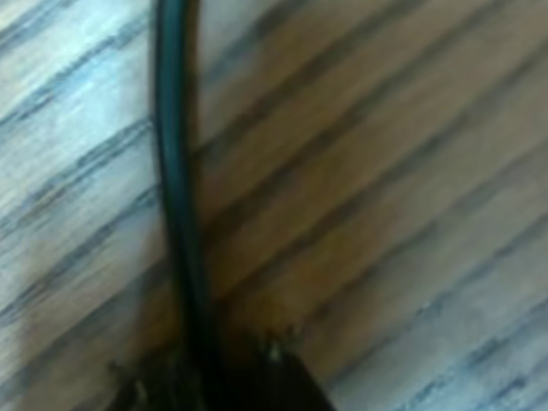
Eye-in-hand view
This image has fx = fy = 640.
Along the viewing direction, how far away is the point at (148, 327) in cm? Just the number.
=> 9.8
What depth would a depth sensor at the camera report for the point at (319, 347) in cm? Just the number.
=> 9.9
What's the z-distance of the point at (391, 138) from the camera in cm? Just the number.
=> 9.3
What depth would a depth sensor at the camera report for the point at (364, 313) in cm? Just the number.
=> 9.8
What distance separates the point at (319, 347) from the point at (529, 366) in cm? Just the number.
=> 3.2
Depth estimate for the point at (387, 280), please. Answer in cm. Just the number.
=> 9.7
